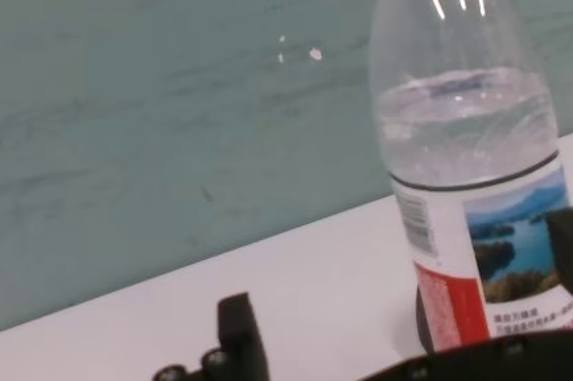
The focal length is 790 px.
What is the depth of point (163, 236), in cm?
58.3
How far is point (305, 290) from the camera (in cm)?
50.4
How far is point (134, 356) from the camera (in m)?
0.483
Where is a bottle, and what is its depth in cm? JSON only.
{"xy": [461, 98], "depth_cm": 27.8}
